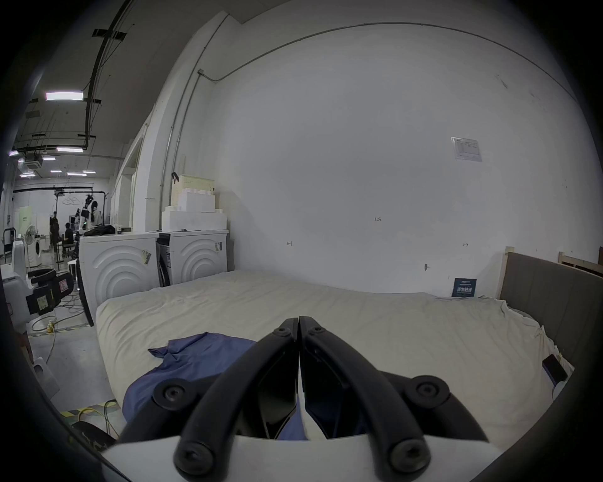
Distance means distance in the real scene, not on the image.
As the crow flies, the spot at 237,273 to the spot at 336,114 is 147.2 centimetres.
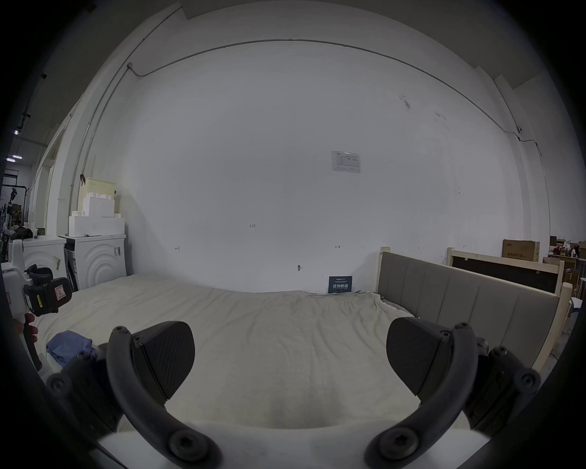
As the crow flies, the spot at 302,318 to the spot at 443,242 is 146.1 centimetres.
